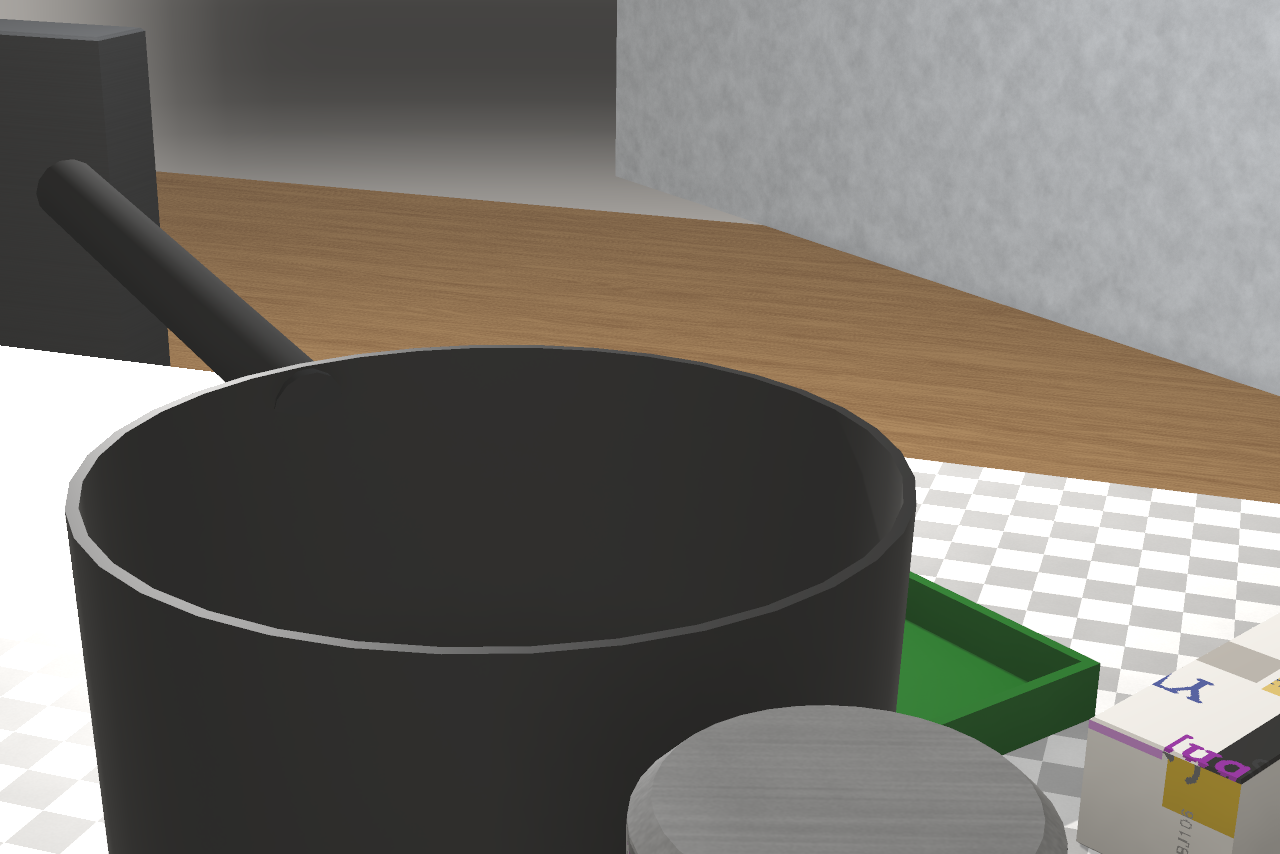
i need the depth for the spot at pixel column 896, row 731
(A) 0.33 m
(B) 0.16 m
A

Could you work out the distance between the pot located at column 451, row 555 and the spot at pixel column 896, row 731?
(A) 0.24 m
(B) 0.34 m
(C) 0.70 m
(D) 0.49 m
A

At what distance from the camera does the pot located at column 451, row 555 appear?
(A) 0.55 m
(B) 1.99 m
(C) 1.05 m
A

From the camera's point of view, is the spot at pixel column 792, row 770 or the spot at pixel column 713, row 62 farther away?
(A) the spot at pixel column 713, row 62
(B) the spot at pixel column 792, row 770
A

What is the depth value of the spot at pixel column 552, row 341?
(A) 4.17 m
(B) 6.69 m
A

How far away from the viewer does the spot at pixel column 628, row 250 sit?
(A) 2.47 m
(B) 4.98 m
B

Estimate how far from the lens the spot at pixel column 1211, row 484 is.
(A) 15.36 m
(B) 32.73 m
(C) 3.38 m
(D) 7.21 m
C

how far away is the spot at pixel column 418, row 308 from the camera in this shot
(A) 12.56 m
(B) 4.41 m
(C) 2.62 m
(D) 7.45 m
B

